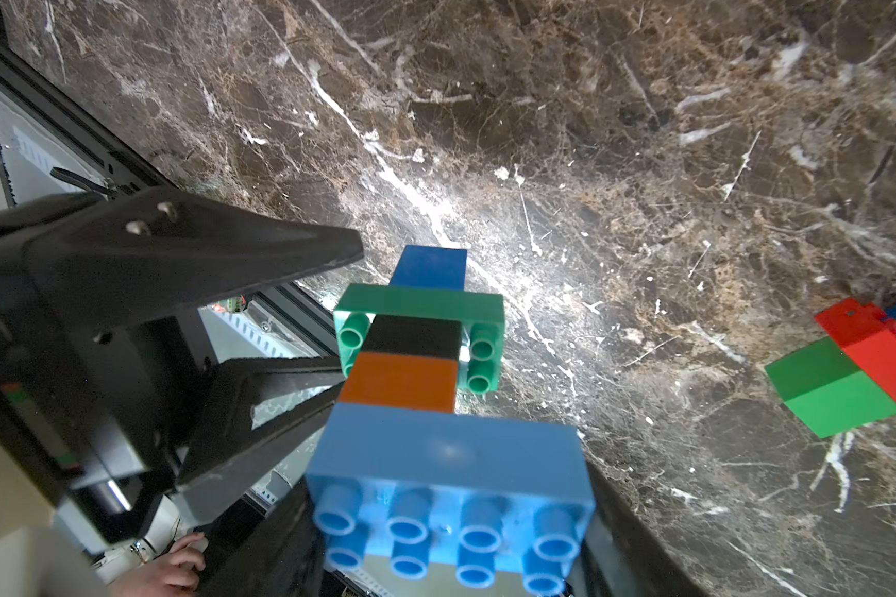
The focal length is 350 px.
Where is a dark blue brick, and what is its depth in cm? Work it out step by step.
Pixel: (428, 265)
Endpoints: (396, 265), (465, 270)
Size in pixels = sqrt((465 - 396)^2 + (270 - 265)^2) = 69 px
Physical size: about 3.1 cm
Distance = focal length * physical size / size in pixels = 350 * 3.1 / 69 = 15.7 cm
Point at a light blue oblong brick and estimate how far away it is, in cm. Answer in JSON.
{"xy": [447, 459], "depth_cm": 8.0}
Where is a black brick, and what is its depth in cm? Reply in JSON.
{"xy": [410, 336], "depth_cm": 11.6}
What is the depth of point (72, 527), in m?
0.11
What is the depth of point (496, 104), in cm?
22.2
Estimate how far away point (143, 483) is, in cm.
12.6
